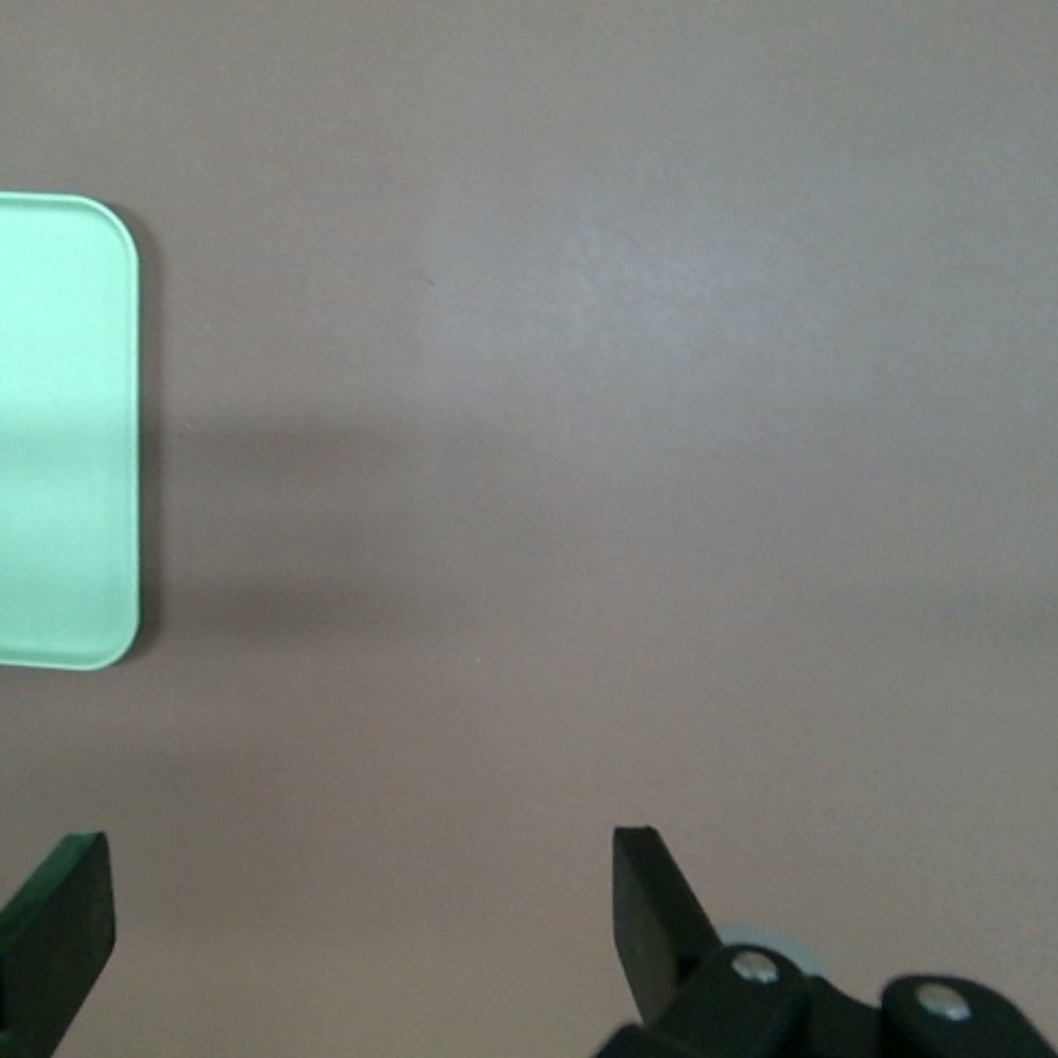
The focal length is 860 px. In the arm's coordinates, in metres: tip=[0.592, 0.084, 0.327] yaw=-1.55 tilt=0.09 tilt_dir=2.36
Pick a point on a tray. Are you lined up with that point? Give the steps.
Tray: at (5, 296)
Going straight down, the gripper lands at: (433, 533)
Offset right in the image ≈ -0.235 m
Offset up in the image ≈ 0.135 m
Image right, in the arm's axes = (cos(yaw), sin(yaw)) = (cos(-1.55), sin(-1.55)) = (0.021, -1.000)
Image up, in the arm's axes = (-sin(yaw), cos(yaw)) = (1.000, 0.021)
Move = offset right * image right + offset up * image up = -0.235 * (0.021, -1.000) + 0.135 * (1.000, 0.021) = (0.130, 0.238) m
Goal = tip + move = (0.592, 0.084) + (0.130, 0.238) = (0.722, 0.322) m
Distance to move = sqrt(0.130^2 + 0.238^2) = 0.271 m
Lined up (within 0.02 m)? 0.271 >= 0.02, so no
